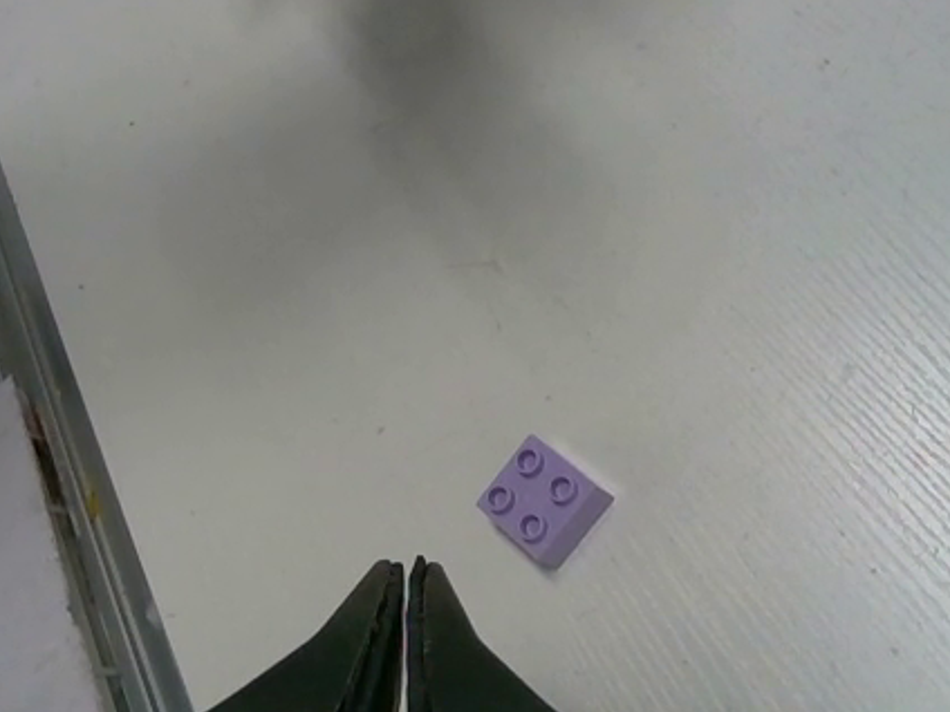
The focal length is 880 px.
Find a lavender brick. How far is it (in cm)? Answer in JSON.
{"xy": [541, 500], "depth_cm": 29.3}
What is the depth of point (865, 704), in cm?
25.0
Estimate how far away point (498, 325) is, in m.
0.340
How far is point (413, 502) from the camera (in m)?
0.339
